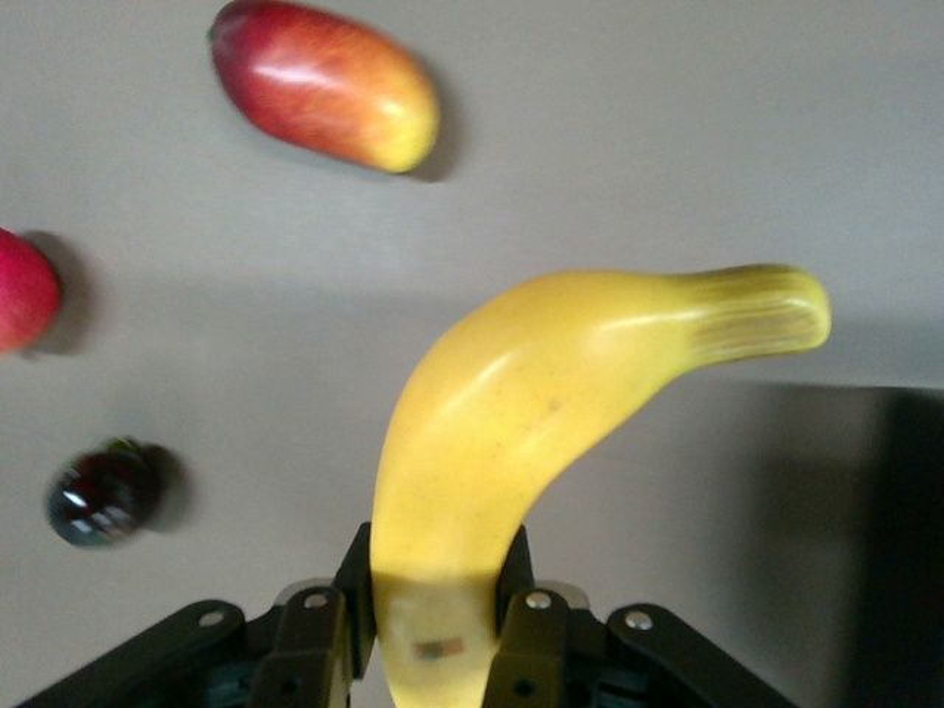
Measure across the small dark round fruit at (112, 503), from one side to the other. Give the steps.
Actual size ≈ 5.6 cm
Opposite edges: (86, 454), (130, 536)
Size in the image = √((130 - 86)² + (536 - 454)²) = 93 px
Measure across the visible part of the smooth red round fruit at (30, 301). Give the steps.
Actual size ≈ 6.2 cm
Opposite edges: (30, 244), (30, 344)
Size in the image = 344 - 244 = 100 px
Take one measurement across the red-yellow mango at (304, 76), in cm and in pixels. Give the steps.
Actual size ≈ 11.5 cm
Opposite edges: (212, 49), (440, 117)
Size in the image = √((440 - 212)² + (117 - 49)²) = 238 px
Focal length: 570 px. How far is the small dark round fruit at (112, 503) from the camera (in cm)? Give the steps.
Depth = focal length × actual size / size in the image = 570 × 5.6 / 93 = 34.3 cm
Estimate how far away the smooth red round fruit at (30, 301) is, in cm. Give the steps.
Depth = focal length × actual size / size in the image = 570 × 6.2 / 100 = 35.3 cm
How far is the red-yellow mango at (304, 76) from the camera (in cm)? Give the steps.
Depth = focal length × actual size / size in the image = 570 × 11.5 / 238 = 27.5 cm
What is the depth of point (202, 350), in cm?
35.4
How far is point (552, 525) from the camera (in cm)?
32.6
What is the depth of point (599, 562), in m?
0.324
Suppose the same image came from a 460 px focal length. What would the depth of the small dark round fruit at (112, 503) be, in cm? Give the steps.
Depth = focal length × actual size / size in the image = 460 × 5.6 / 93 = 27.7 cm
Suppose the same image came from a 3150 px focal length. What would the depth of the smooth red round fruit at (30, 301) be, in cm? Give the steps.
Depth = focal length × actual size / size in the image = 3150 × 6.2 / 100 = 195.3 cm
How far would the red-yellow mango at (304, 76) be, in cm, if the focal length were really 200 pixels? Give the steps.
Depth = focal length × actual size / size in the image = 200 × 11.5 / 238 = 9.7 cm
